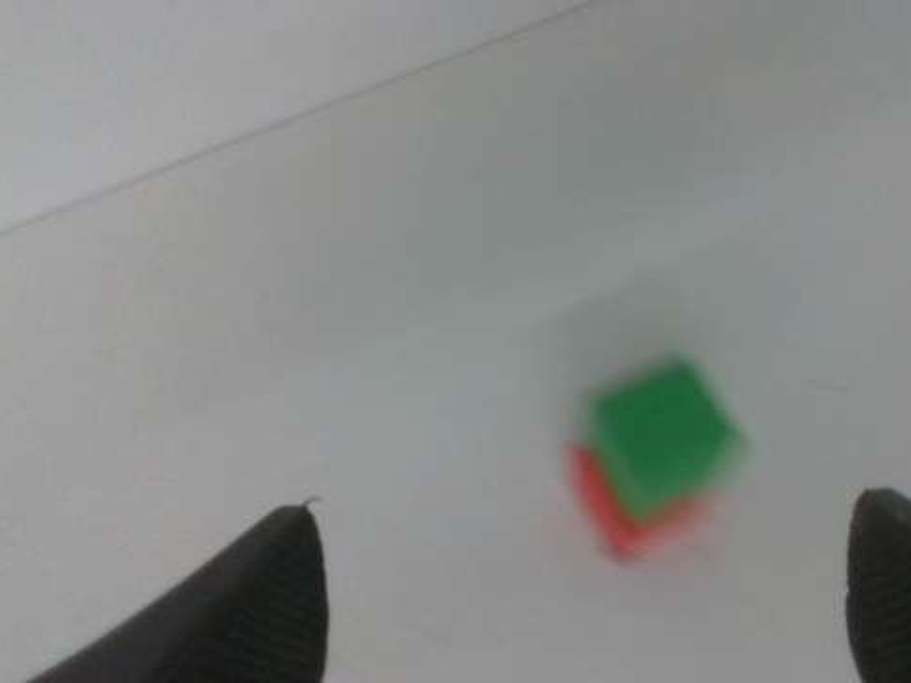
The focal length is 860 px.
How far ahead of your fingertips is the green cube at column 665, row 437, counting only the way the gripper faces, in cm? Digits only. 22.4
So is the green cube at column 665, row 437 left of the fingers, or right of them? right
